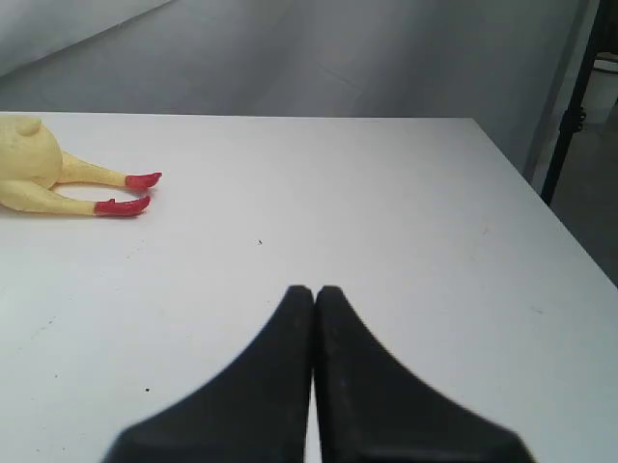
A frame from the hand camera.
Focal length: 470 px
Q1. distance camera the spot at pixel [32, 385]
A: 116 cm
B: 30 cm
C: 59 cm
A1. B

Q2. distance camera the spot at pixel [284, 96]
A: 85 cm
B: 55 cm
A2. A

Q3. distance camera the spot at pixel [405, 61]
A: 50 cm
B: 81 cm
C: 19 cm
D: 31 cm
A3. B

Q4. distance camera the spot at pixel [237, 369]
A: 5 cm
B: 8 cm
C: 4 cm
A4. B

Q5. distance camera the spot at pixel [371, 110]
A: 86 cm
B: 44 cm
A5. A

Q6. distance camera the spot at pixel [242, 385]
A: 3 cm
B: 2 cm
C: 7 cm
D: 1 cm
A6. C

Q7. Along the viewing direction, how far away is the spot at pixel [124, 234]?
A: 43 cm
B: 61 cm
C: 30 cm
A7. A

